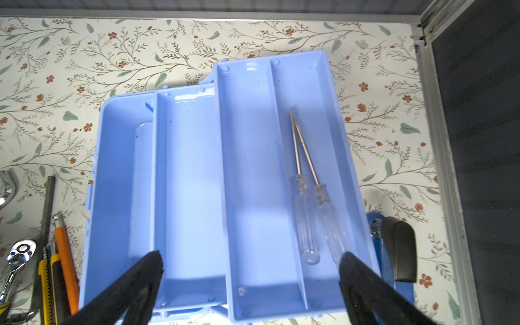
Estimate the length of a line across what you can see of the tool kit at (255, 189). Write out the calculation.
Physical size ≈ 31.3 cm
Edge pixels: (86, 208), (357, 178)
Size in pixels = √((357 - 86)² + (208 - 178)²) = 273 px
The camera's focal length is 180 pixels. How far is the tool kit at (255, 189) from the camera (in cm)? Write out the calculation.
Depth = focal length × physical size / size in pixels = 180 × 31.3 / 273 = 20.6 cm
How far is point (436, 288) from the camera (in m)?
0.249
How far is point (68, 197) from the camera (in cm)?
30.7
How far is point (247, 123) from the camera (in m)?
0.203
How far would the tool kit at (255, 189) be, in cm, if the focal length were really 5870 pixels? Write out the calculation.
Depth = focal length × physical size / size in pixels = 5870 × 31.3 / 273 = 673.0 cm
